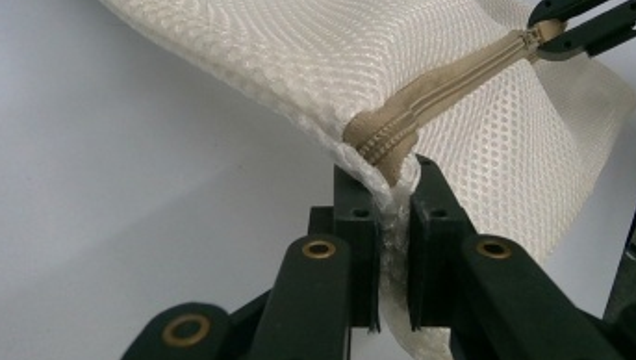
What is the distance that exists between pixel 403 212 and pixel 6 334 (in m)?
0.103

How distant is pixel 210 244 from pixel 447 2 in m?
0.136

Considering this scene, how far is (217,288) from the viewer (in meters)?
0.127

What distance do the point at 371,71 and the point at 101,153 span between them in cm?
9.5

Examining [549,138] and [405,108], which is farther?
[549,138]

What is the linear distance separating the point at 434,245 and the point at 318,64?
5.5 cm

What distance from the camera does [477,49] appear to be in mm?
163

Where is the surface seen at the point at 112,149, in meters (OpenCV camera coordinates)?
(-0.070, -0.011, 0.140)

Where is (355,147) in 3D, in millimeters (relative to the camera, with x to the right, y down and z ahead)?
(9, -8, 95)

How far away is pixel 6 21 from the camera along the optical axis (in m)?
0.154

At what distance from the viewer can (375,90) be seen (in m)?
0.106

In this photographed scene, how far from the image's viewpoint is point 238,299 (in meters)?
0.127

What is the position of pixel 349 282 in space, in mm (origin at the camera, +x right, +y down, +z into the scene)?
(5, 16, 63)

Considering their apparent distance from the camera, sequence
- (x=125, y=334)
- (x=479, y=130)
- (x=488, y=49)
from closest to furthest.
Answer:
(x=125, y=334) < (x=479, y=130) < (x=488, y=49)

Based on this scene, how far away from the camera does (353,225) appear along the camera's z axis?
0.250 ft

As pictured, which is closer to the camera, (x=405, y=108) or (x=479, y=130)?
(x=405, y=108)

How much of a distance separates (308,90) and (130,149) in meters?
0.078

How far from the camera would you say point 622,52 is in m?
0.342

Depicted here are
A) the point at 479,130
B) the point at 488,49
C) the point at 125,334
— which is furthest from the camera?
the point at 488,49

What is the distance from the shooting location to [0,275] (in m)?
0.113

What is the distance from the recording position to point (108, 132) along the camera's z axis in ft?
0.470

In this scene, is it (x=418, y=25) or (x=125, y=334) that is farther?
(x=418, y=25)

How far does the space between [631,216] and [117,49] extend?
28.8 centimetres
